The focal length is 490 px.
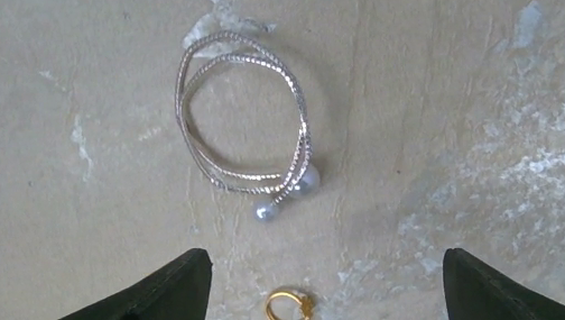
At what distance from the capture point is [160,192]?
0.729ft

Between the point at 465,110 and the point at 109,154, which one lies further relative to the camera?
the point at 109,154

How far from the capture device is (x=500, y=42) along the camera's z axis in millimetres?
174

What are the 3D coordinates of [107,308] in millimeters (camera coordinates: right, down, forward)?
(-35, 30, 98)

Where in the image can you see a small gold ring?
(289,309)

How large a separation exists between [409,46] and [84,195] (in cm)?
15.8

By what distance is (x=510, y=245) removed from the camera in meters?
0.19

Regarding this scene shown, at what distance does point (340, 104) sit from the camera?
0.19 meters

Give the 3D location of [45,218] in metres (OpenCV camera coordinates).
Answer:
(-0.112, 0.028, 0.240)

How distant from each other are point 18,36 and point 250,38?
0.10 metres

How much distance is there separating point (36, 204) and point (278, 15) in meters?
0.14

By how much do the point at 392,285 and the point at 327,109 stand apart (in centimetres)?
8.3

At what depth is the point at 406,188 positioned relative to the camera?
0.644 ft

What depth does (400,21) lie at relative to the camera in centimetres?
18.0

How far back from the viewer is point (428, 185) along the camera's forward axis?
0.19m

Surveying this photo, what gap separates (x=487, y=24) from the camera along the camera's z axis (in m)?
0.17

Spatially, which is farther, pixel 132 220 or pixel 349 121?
pixel 132 220

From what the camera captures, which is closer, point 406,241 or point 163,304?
point 163,304
